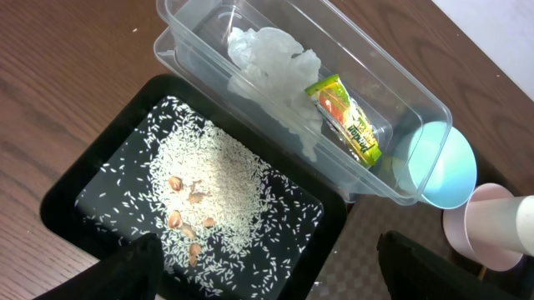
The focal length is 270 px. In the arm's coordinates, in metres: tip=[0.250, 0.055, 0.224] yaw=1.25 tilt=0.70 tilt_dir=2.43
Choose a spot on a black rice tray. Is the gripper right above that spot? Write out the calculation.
Black rice tray: pixel (52, 197)
Where the gripper would land: (205, 214)
Offset right in the image ≈ -0.147 m
Offset up in the image ≈ 0.017 m
Image right, in the arm's axes = (cos(yaw), sin(yaw)) = (cos(1.25), sin(1.25)) = (0.315, 0.949)
Image up, in the arm's axes = (-sin(yaw), cos(yaw)) = (-0.949, 0.315)
Move = offset right × image right + offset up × image up = -0.147 × (0.315, 0.949) + 0.017 × (-0.949, 0.315) = (-0.062, -0.134) m
Goal = tip + move = (0.250, 0.055) + (-0.062, -0.134) = (0.188, -0.079) m
Distance to move = √((-0.062)² + (-0.134)²) = 0.148 m
Lined up (within 0.02 m)? 0.148 ≥ 0.02, so no
